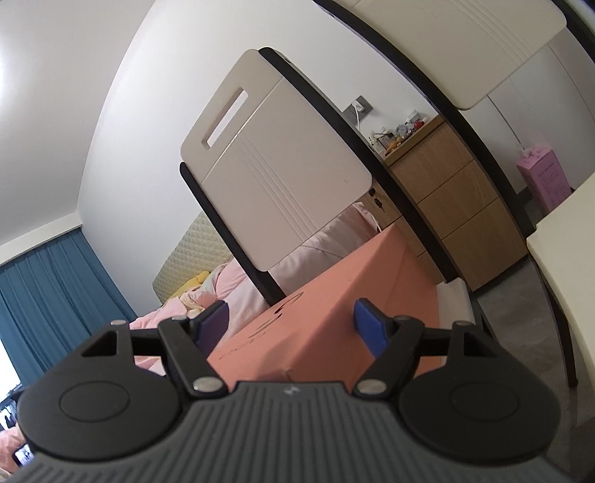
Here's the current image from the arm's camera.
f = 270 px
(1) Guess how far point x=385, y=333 is from the lens. Reply in plain English.
Solution: The depth of point x=385, y=333 is 0.095 meters.
(2) From where the camera stands, is point x=368, y=116 or point x=315, y=182 closer? Reply in plain English.
Solution: Of point x=368, y=116 and point x=315, y=182, the camera is closer to point x=315, y=182.
(3) Range to point x=74, y=128? Reply in plain English.
Solution: The depth of point x=74, y=128 is 1.828 meters.
(4) Tell me the distance from the viewpoint to point x=311, y=1. Reply in plain English.
Solution: Point x=311, y=1 lies at roughly 1.018 meters from the camera.
(5) Where along the depth axis is point x=235, y=403, counting from the camera? Reply in plain English.
Solution: The distance between the camera and point x=235, y=403 comes out to 0.050 meters.
